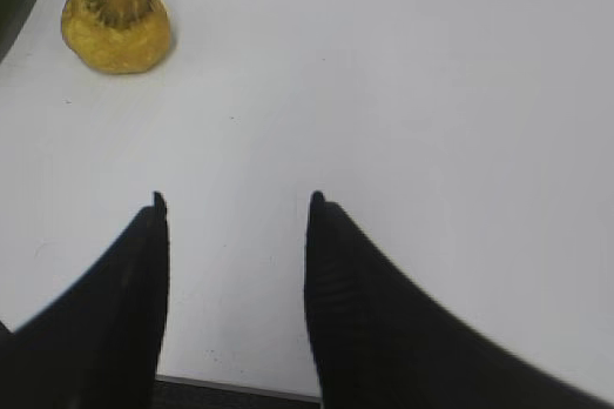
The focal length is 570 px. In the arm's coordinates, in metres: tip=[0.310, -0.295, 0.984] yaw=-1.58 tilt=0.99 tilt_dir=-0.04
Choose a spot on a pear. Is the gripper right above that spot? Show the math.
Pear: pixel (117, 21)
Going straight down, the gripper lands at: (210, 394)
Offset right in the picture ~ -0.064 m
Offset up in the picture ~ 0.212 m
Picture right, in the arm's axes = (cos(yaw), sin(yaw)) = (cos(-1.58), sin(-1.58)) = (-0.009, -1.000)
Picture up, in the arm's axes = (-sin(yaw), cos(yaw)) = (1.000, -0.009)
Move = offset right * picture right + offset up * picture up = -0.064 * (-0.009, -1.000) + 0.212 * (1.000, -0.009) = (0.213, 0.062) m
Target = tip + move = (0.310, -0.295) + (0.213, 0.062) = (0.523, -0.233) m
Length of the move = sqrt(0.213**2 + 0.062**2) = 0.222 m
Lined up (within 0.02 m)? 0.222 >= 0.02, so no
